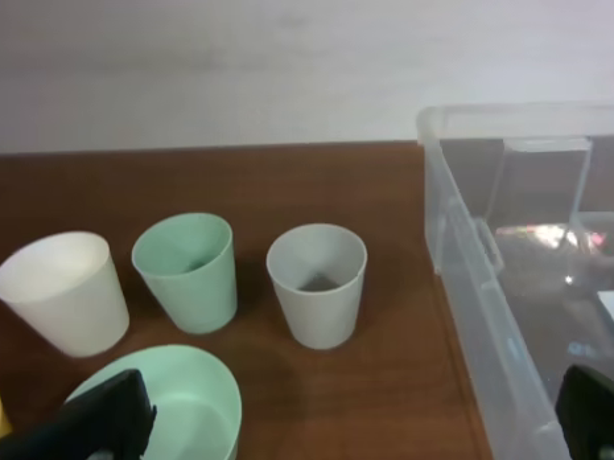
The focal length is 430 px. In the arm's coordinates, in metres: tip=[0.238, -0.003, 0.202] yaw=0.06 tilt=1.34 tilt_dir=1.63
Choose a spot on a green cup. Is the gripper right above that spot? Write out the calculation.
Green cup: pixel (182, 253)
Where the gripper would land: below the picture
Error right in the picture ≈ -0.156 m
Error up in the picture ≈ 0.236 m
Picture right, in the arm's axes = (cos(yaw), sin(yaw)) = (cos(0.06), sin(0.06)) = (0.998, 0.060)
Picture up, in the arm's axes = (-sin(yaw), cos(yaw)) = (-0.060, 0.998)
Move = error right × picture right + error up × picture up = -0.156 × (0.998, 0.060) + 0.236 × (-0.060, 0.998) = (-0.170, 0.226) m
Goal = tip + move = (0.238, -0.003) + (-0.170, 0.226) = (0.068, 0.223) m
Length of the move = √((-0.170)² + 0.226²) = 0.283 m
Lined up (within 0.02 m)? 0.283 ≥ 0.02, so no
